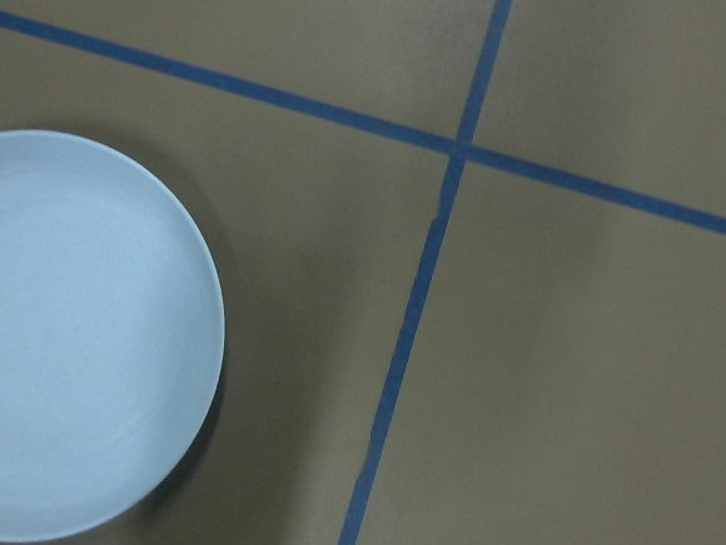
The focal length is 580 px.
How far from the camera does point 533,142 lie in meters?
0.36

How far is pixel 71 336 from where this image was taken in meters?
0.35

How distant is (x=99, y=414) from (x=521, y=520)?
26.1 cm

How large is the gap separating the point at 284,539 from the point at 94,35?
335mm

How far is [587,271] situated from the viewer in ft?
1.17

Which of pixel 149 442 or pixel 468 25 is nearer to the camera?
pixel 149 442

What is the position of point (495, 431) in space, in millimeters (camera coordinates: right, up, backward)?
(80, -96, -350)

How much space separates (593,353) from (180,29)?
12.98 inches

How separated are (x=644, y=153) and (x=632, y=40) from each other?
0.07m

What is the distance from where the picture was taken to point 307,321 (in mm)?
357

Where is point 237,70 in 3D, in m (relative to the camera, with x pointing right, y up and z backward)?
(-0.080, 0.128, -0.368)

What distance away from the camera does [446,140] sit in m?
0.36

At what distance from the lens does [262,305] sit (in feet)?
1.18

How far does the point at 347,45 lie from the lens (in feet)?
1.21

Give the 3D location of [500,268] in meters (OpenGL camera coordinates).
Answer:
(0.085, 0.002, -0.357)

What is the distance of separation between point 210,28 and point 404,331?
22.8 cm

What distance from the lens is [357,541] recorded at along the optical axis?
13.64 inches

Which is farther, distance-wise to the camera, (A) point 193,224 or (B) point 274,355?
(B) point 274,355

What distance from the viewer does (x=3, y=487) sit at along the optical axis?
1.124 feet

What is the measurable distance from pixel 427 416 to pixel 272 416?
94mm

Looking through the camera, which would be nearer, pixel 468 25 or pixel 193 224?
pixel 193 224
